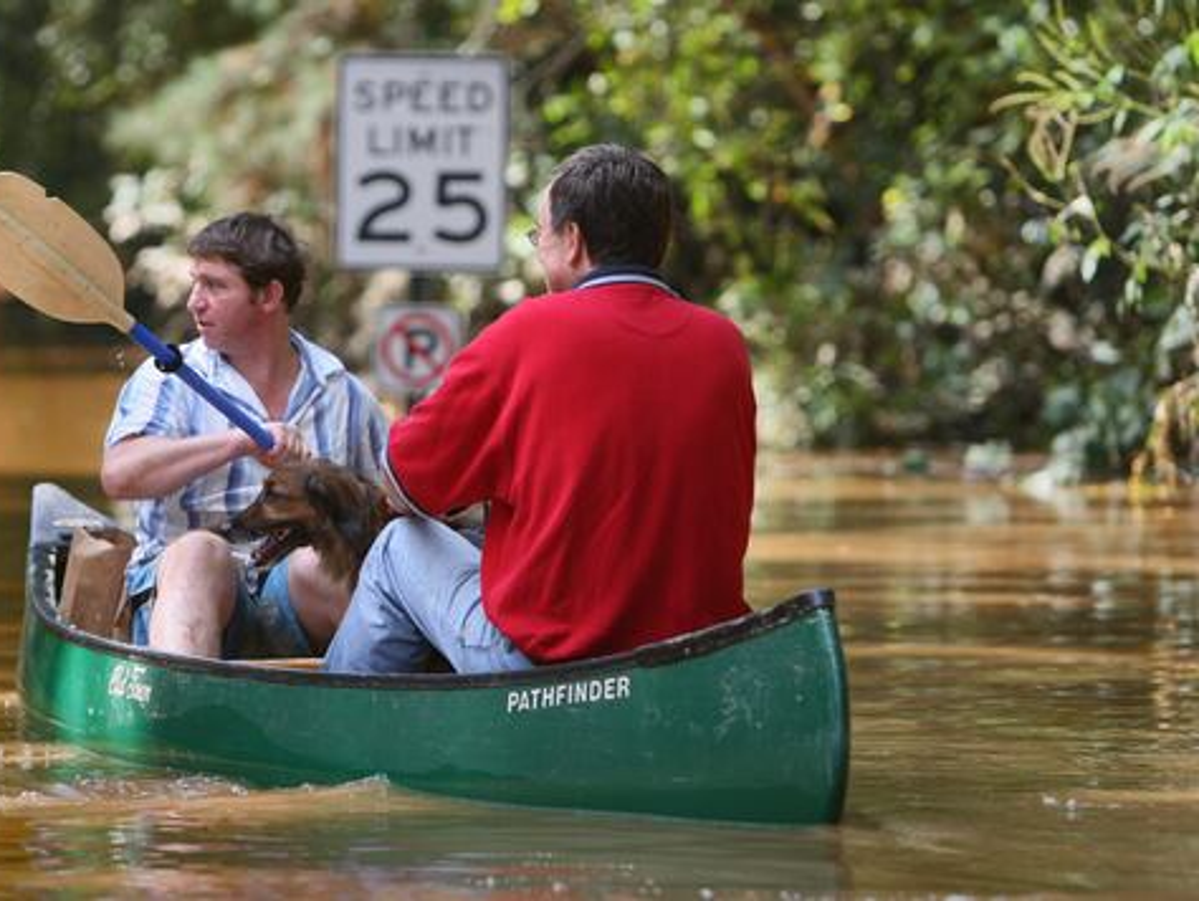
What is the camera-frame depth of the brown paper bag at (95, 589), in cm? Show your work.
Opposite edges: (100, 527), (91, 633)
Real span across the line of sight ≈ 31.0 cm
Apparent span = √((100 − 91)² + (633 − 527)²) = 106 px
Focal length ≈ 6910 px
Depth = focal length × real span ÷ apparent span = 6910 × 31.0 ÷ 106 = 2020.8 cm
